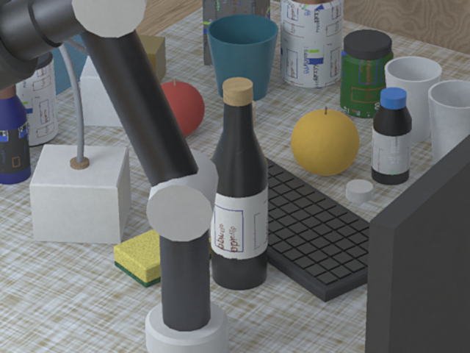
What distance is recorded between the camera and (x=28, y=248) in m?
1.837

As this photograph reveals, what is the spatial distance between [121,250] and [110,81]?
0.324m

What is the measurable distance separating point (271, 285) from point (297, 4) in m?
0.469

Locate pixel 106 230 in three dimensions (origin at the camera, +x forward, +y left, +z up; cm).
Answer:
(183.1, 14.2, -6.0)

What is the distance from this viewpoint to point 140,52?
1.504m

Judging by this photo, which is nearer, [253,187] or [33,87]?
[253,187]

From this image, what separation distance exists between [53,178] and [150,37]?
16.08 inches

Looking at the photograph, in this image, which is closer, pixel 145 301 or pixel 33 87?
pixel 145 301

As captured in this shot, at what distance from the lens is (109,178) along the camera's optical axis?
5.964 ft

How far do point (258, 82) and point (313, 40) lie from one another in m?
0.089

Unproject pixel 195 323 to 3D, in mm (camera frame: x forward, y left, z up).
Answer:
(1638, 39, -145)

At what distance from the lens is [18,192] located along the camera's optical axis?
1.940 m

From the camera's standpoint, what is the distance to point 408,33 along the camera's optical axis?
2400 millimetres

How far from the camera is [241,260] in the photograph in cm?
174.3

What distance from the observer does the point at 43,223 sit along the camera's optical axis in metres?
1.833

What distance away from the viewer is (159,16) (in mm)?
4459

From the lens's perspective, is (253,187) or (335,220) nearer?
(253,187)
